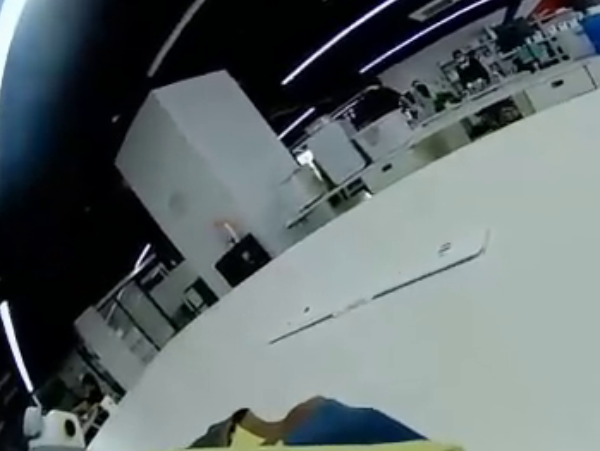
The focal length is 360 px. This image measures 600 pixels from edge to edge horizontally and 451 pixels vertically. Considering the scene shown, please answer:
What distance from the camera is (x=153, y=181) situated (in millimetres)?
3224

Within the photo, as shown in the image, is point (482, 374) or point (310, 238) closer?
point (482, 374)

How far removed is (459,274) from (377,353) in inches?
3.67

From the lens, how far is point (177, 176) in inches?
117.63

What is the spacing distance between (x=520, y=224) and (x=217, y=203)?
2.721 metres

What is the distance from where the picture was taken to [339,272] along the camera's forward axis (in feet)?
1.685

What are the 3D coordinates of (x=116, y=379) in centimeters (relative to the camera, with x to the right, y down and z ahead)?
(-325.4, 225.5, 518.4)

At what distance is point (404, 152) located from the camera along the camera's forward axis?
6.768ft

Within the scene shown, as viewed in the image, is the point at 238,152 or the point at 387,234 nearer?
the point at 387,234

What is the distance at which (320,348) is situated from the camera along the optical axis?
33.1 cm

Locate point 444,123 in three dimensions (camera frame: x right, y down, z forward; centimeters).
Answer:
(89.5, -72.0, 221.2)

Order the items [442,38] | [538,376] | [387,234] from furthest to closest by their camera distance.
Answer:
[442,38] > [387,234] > [538,376]

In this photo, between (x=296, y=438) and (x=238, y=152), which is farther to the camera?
(x=238, y=152)

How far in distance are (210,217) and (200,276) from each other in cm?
75.5

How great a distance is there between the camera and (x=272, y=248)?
2.738 m

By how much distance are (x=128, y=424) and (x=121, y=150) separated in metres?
3.140

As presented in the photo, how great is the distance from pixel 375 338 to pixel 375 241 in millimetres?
270

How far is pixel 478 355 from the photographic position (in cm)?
16.9

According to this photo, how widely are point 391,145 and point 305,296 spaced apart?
1794 mm

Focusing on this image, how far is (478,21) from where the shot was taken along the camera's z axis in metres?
4.619

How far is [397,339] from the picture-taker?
0.246 m

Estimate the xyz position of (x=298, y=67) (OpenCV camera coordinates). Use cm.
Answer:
(-14.0, -218.4, 469.6)

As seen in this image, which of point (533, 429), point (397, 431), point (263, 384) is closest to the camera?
point (533, 429)
